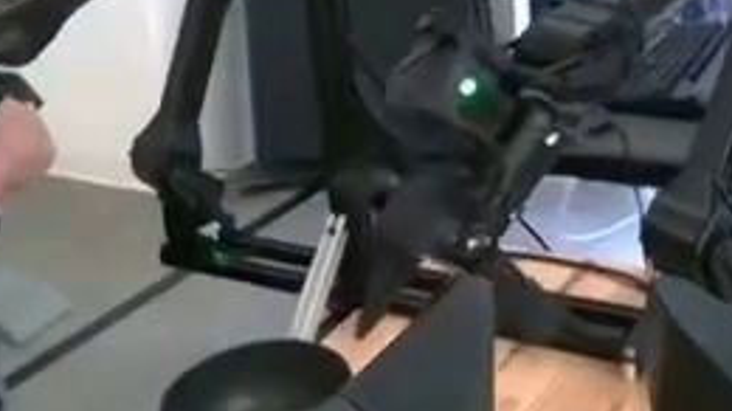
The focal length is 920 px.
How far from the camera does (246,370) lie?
80.1 cm

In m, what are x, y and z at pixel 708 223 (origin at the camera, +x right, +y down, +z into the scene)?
(0.284, 0.015, 0.726)

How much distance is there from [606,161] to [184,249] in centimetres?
53.9

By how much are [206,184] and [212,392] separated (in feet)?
1.17

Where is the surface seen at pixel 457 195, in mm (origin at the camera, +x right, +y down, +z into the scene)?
(66, -7, 635)

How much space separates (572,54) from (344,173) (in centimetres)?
36.6

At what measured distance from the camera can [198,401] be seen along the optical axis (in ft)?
2.55

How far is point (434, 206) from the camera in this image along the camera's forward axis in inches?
25.42

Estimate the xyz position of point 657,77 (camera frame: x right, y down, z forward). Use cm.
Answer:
(43.5, -19.1, 130.7)

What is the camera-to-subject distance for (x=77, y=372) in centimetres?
258.9

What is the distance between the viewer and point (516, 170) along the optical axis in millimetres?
616

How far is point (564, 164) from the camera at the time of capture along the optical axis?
1213 millimetres

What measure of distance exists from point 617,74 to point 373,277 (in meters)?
0.39

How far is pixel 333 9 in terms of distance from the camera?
863 millimetres

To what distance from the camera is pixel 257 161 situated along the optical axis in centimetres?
383.6

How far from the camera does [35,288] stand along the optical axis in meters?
1.28
